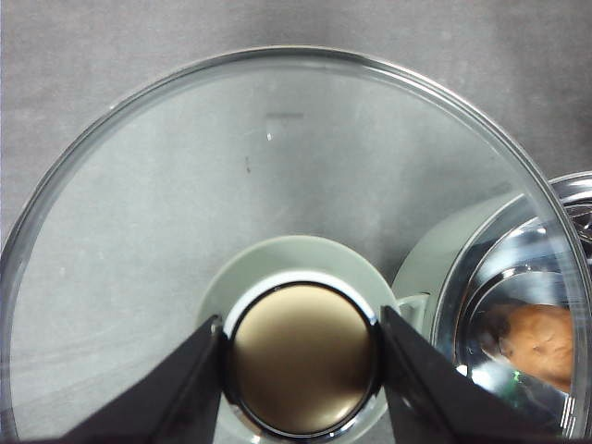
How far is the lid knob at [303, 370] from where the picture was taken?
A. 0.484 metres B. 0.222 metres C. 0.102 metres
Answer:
C
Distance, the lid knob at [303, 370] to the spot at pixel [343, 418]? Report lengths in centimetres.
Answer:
1.5 centimetres
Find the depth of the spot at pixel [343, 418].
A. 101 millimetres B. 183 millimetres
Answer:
A
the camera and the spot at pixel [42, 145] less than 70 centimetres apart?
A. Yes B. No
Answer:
A
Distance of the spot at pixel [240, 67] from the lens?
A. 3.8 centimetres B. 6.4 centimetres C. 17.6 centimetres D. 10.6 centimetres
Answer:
C
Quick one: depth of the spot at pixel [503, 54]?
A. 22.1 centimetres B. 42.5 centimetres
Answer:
B
